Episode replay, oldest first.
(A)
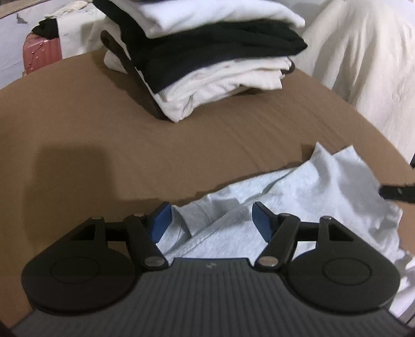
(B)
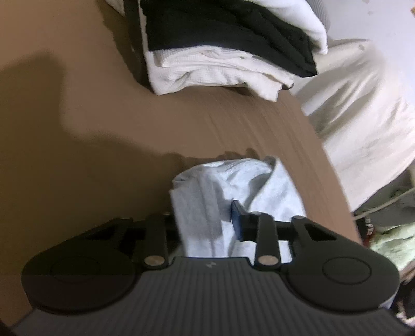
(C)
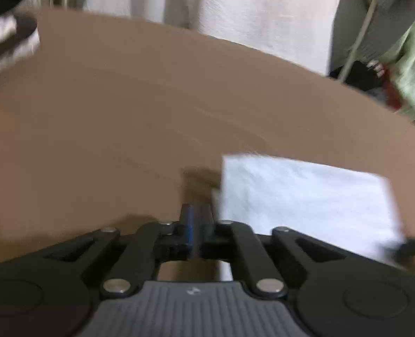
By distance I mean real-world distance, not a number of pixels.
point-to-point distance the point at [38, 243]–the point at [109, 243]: 0.091 m
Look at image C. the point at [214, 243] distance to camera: 0.105 m
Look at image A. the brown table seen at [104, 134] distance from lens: 0.219 m
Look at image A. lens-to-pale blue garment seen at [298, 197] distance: 0.216 m
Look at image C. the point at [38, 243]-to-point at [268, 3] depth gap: 0.570 m
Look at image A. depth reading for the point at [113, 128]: 0.231 m
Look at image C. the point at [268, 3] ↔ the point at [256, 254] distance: 0.856 m
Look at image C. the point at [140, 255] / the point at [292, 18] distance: 0.916 m
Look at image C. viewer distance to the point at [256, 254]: 0.081 m
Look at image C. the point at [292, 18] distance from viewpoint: 0.753 m
